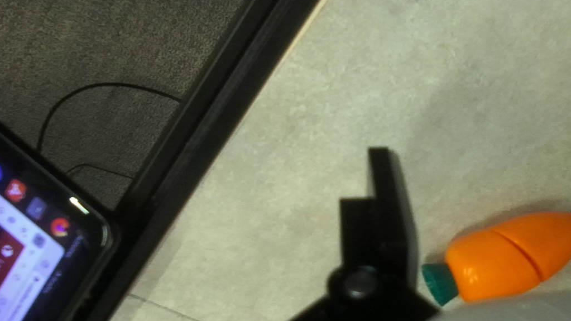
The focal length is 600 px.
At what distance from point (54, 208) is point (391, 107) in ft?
0.465

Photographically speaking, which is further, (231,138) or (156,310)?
(156,310)

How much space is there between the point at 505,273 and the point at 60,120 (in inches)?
37.88

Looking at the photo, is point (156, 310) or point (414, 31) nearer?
point (414, 31)

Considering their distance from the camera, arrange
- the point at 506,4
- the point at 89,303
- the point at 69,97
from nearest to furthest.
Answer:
the point at 506,4, the point at 89,303, the point at 69,97

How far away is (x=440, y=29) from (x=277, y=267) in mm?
129

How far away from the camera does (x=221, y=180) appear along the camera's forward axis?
10.20 inches

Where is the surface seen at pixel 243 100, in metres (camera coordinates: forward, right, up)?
(0.246, -0.017, 0.024)

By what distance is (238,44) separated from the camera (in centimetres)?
24.0

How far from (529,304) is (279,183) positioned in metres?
0.189

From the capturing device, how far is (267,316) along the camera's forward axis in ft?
0.961

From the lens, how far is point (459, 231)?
287 millimetres

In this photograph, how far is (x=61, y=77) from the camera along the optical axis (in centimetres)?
105.2

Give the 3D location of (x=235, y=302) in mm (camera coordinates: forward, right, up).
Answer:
(287, -23, -67)

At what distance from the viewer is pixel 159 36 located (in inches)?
40.85

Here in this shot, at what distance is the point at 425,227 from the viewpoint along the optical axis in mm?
283

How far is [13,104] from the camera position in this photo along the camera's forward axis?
106.4cm

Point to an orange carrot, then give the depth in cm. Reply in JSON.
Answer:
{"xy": [521, 255], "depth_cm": 26.1}
